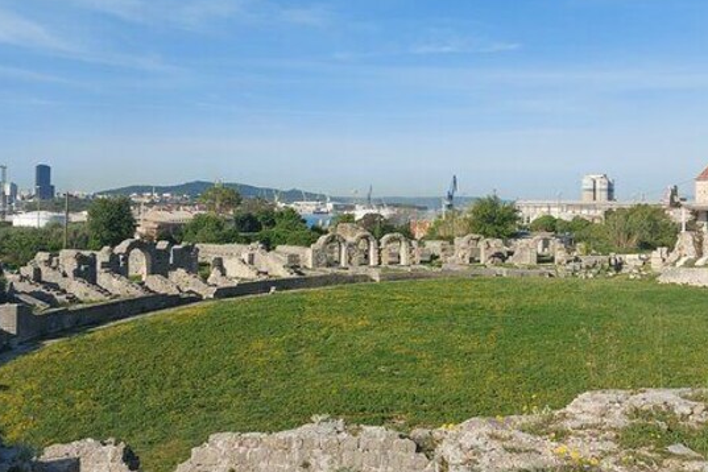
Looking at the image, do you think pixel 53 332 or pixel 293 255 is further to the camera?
pixel 293 255

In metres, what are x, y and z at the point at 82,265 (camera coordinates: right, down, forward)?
(-13.80, 1.52, 37.63)

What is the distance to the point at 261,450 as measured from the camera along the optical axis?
971 centimetres

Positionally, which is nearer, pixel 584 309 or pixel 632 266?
pixel 584 309

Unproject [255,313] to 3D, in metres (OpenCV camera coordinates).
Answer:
(-3.86, 3.02, 28.86)

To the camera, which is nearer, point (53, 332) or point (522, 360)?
point (522, 360)

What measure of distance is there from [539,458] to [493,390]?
8.99 meters

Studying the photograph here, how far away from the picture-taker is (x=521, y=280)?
4225cm

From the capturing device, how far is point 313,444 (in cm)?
961

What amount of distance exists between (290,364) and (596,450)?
1277cm

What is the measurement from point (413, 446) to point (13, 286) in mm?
27198

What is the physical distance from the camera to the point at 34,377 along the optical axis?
1945cm

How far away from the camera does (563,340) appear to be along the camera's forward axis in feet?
74.3

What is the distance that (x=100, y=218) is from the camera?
66249 millimetres

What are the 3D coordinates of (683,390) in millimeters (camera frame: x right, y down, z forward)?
(5070, 2385, 11258)

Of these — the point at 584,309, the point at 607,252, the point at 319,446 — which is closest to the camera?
the point at 319,446

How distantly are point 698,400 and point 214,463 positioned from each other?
22.9 ft

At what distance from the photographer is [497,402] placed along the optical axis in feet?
51.7

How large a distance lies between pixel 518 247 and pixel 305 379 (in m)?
40.1

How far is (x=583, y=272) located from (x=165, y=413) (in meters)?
37.8

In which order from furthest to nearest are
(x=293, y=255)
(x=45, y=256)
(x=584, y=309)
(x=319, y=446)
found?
(x=293, y=255)
(x=45, y=256)
(x=584, y=309)
(x=319, y=446)

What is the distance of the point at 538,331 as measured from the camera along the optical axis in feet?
79.6

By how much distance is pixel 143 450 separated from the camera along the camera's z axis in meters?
13.6
